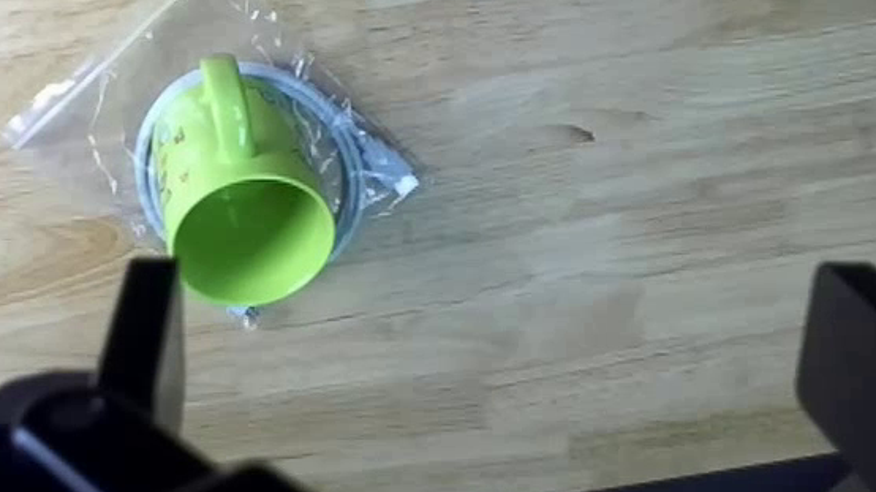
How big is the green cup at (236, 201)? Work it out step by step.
Actual span ≈ 12.2 cm
Endpoints: (188, 90), (279, 298)
Apparent span = √((279 - 188)² + (298 - 90)²) = 227 px
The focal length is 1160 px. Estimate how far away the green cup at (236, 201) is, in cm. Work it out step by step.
Distance from the camera = focal length · actual span / apparent span = 1160 · 12.2 / 227 = 62.3 cm
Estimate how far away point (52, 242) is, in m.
0.690
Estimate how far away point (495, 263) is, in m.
0.722
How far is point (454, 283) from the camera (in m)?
0.726
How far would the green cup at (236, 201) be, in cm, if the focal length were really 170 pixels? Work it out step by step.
Distance from the camera = focal length · actual span / apparent span = 170 · 12.2 / 227 = 9.1 cm
